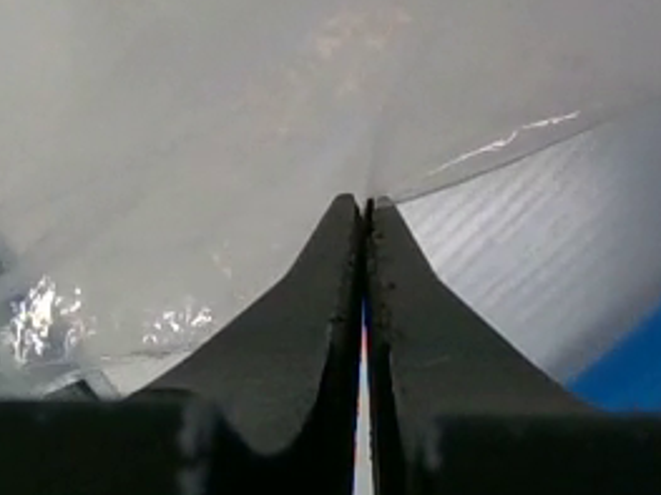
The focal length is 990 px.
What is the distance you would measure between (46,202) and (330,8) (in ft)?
0.452

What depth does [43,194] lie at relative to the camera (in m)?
0.387

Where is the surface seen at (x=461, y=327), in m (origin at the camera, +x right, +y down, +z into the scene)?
(0.014, 0.008, 0.102)

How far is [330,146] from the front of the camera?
339mm

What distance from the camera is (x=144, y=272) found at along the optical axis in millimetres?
374

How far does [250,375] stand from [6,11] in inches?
13.16

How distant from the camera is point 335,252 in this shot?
13.1cm

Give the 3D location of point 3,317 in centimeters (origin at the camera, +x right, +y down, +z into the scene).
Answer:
(-12.9, 2.6, 40.3)

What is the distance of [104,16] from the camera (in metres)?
0.365

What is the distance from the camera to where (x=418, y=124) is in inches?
12.86

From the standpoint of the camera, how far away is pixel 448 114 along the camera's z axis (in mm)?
323

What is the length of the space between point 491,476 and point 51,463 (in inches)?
0.64

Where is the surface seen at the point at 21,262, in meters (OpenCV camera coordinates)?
(-0.121, 0.004, 0.396)

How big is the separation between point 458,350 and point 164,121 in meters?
0.282

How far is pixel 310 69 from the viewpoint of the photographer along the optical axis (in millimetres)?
337

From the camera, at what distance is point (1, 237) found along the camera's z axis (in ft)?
1.305

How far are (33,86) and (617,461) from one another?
372mm
